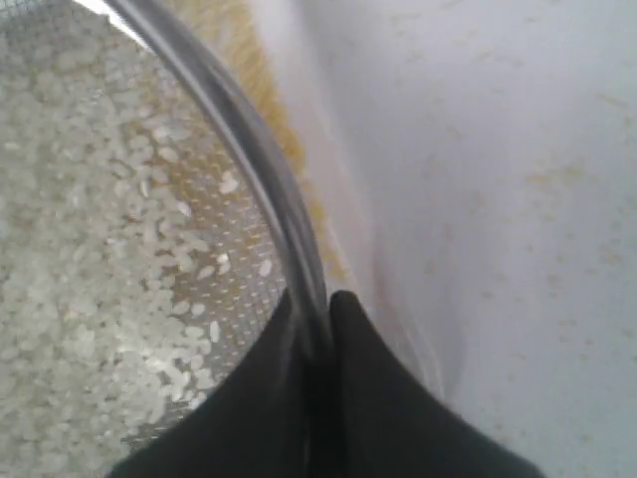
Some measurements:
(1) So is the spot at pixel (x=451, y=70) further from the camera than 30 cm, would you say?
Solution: No.
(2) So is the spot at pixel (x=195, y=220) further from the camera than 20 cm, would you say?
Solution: No.
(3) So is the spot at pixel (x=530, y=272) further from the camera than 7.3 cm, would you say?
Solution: Yes.
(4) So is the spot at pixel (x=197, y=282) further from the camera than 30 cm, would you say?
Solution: No.
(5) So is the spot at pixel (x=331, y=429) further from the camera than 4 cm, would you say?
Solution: Yes.
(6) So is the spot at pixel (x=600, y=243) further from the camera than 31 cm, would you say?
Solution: No.
